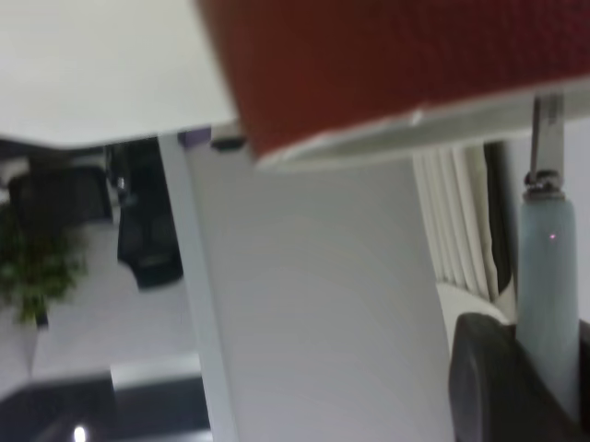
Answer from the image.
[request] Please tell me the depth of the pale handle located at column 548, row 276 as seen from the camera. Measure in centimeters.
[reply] 10.6 centimeters
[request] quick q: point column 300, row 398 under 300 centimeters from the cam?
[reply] Yes
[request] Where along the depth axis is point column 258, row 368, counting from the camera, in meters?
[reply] 1.476 meters
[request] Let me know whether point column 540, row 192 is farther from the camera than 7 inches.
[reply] No
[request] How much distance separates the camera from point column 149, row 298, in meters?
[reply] 4.342 meters
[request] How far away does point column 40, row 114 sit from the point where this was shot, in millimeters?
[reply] 424 millimeters
